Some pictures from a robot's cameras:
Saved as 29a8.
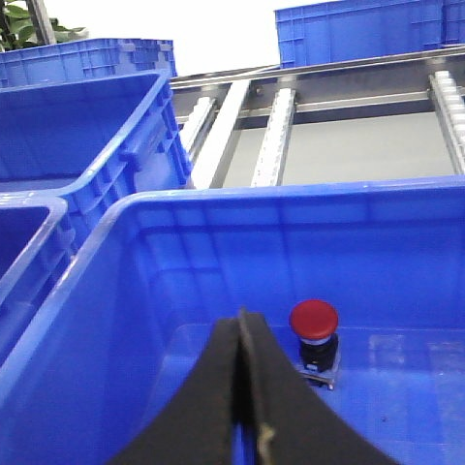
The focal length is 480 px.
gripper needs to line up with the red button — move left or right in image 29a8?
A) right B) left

A

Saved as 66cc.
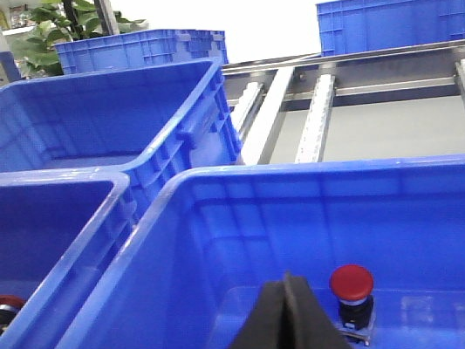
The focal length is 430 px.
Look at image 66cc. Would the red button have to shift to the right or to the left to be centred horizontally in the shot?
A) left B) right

A

